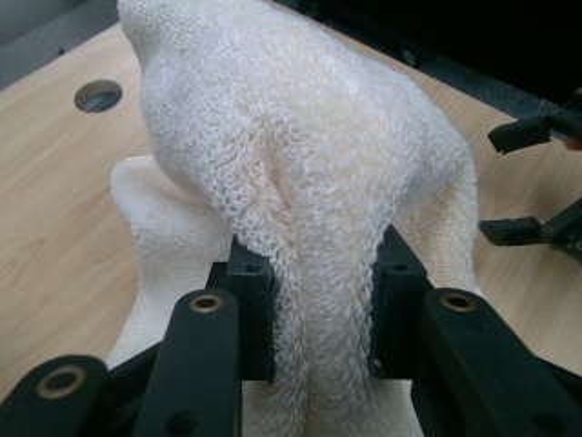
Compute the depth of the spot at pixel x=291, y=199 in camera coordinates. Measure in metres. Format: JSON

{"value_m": 0.088}

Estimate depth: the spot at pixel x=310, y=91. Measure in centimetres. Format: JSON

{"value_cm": 9.1}

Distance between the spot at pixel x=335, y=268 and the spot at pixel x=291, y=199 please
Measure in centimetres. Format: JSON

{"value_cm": 1.8}

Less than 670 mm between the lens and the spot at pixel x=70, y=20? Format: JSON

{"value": false}

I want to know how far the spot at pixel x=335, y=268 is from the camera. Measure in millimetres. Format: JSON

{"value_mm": 84}

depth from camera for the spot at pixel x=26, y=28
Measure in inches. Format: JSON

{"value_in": 53.7}

